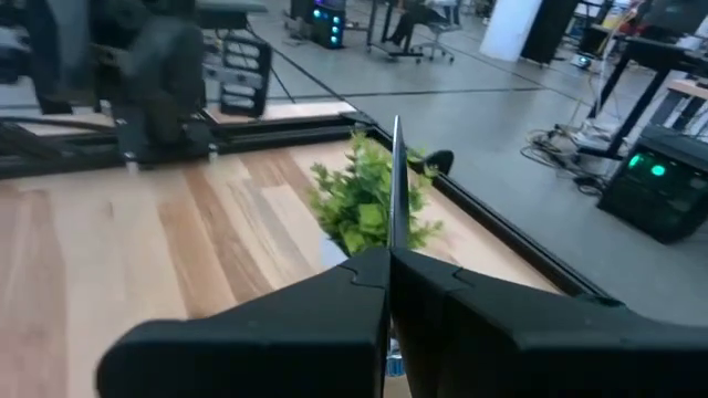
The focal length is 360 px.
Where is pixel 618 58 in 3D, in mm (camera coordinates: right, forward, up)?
(2326, 3138, 1264)

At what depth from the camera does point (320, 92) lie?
11.930ft

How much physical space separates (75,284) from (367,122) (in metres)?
0.545

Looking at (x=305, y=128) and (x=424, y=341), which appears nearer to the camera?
(x=424, y=341)

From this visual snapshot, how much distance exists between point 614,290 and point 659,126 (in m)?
1.413

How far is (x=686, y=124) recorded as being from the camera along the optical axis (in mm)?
2648

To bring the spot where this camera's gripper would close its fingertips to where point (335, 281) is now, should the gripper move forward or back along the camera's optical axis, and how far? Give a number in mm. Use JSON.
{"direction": "back", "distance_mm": 41}

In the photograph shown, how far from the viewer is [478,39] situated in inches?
243.93

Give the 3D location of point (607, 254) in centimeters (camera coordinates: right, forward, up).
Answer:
(152.4, 214.9, -32.1)

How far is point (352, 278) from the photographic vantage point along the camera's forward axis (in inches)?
2.80

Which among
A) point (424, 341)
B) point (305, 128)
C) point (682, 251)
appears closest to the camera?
point (424, 341)

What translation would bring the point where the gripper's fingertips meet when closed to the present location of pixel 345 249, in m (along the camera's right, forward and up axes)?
(-0.019, 0.213, -0.024)

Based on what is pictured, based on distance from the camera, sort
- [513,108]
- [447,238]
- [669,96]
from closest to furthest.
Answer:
[447,238] < [669,96] < [513,108]

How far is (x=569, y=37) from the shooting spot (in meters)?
5.395

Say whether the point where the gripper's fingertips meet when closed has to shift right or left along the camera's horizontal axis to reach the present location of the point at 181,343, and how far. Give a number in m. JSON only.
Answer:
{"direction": "left", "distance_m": 0.028}

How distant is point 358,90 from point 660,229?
9.298 ft

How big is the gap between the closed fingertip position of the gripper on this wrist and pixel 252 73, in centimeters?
21.1

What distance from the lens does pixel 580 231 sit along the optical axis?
2318 mm

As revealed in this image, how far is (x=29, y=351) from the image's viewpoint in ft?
0.908

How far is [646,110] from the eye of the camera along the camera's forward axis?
291.6 centimetres

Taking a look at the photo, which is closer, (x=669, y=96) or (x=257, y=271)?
(x=257, y=271)

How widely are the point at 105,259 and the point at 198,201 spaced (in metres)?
0.126

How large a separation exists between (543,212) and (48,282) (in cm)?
263.1

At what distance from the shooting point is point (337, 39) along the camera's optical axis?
507.5 centimetres

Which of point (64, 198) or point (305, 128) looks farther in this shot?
point (305, 128)

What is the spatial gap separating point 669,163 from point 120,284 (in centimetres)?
290.7

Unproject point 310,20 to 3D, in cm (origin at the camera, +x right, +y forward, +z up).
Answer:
(-64.7, 521.3, 263.7)
